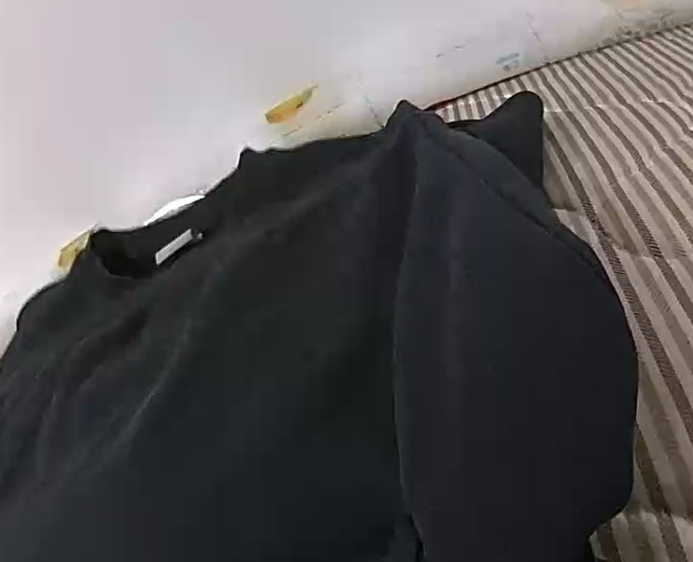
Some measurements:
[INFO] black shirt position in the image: (219, 410)
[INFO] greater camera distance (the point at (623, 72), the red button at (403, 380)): can't see any red button
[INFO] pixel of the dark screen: not found
